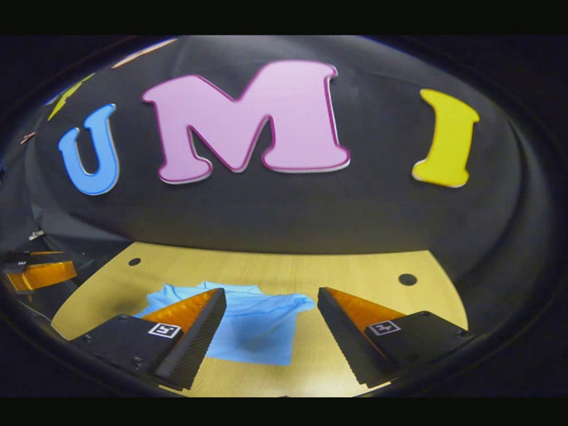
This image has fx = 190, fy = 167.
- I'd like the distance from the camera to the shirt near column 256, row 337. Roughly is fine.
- 31 centimetres, roughly.
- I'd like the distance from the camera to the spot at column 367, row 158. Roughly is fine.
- 35 centimetres, roughly.
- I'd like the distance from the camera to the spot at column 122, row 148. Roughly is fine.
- 32 centimetres, roughly.
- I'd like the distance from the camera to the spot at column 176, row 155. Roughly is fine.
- 35 centimetres, roughly.
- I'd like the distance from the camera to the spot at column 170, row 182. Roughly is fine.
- 40 centimetres, roughly.
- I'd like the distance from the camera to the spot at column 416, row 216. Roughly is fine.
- 44 centimetres, roughly.
